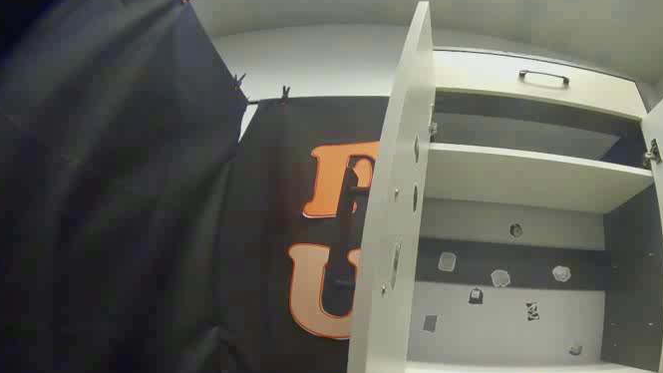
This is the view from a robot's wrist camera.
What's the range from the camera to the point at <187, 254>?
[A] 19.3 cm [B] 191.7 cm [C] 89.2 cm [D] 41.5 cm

[C]

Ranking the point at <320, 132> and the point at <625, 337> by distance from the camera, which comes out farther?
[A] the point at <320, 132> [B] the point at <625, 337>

[A]

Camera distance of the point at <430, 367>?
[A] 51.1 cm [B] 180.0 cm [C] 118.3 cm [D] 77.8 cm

[A]

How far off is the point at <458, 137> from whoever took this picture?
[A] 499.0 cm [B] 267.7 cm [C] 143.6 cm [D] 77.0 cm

[D]

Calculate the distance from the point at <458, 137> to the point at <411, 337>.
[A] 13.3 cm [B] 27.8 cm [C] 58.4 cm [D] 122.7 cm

[C]

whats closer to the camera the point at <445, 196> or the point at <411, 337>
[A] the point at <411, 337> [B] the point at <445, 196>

[A]

